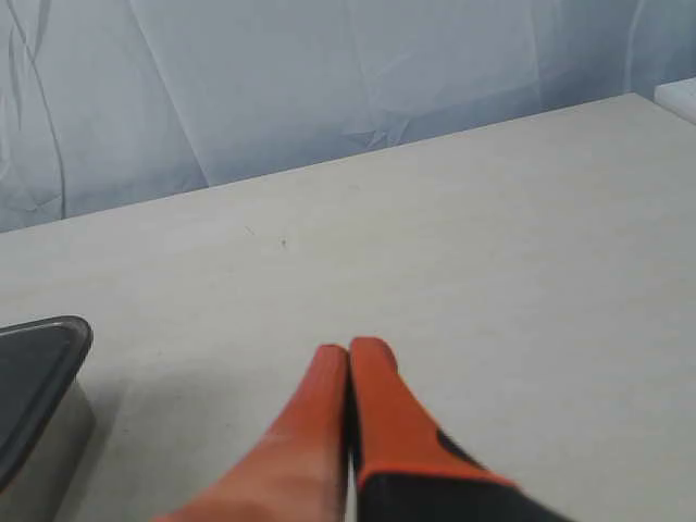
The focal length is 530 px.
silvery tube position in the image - Not in view.
lid (x, y) - (38, 364)
